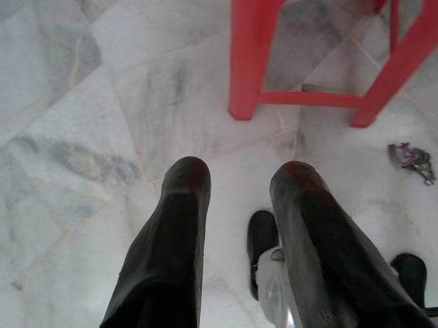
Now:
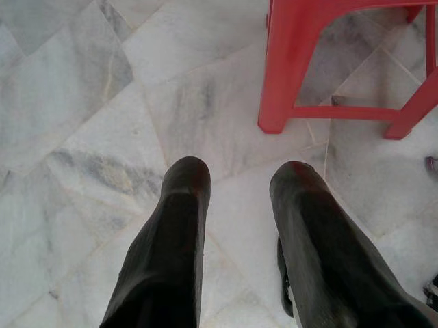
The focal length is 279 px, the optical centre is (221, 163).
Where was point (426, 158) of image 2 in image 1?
[388, 146]
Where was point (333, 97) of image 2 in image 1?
[304, 85]
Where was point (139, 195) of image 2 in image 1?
[107, 182]
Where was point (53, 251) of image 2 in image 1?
[16, 240]
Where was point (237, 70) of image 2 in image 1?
[208, 56]
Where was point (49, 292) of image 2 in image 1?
[12, 283]
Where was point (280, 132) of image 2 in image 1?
[250, 118]
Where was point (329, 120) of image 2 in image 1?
[298, 107]
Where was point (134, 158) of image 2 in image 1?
[102, 144]
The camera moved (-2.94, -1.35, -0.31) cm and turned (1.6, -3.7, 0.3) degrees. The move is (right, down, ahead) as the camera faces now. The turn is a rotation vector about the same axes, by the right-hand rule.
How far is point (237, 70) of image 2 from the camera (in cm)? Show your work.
Match in image 1: (208, 56)
Lens distortion: small
Without the rotation = (208, 56) rotated by (-1.6, 3.7, -0.3) degrees = (226, 65)
Parallax in x = 226 - 237 = -11 px
Pixels from centre = 226 - 221 = 5 px
Depth = (focal length · move right - pixels from centre · move ahead) / parallax = (279 · (-2.94) - 5 · (-0.31)) / (-11) = (-820.26 - (-1.55)) / (-11) = -818.71 / (-11) = 74.4 cm
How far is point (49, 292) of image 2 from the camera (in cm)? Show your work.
Match in image 1: (12, 283)
Lens distortion: small
Without the rotation = (12, 283) rotated by (-1.6, 3.7, -0.3) degrees = (37, 288)
Parallax in x = 37 - 49 = -12 px
Pixels from centre = 37 - 221 = -184 px
Depth = (focal length · move right - pixels from centre · move ahead) / parallax = (279 · (-2.94) - (-184) · (-0.31)) / (-12) = (-820.26 - 57.04) / (-12) = -877.3 / (-12) = 73.1 cm
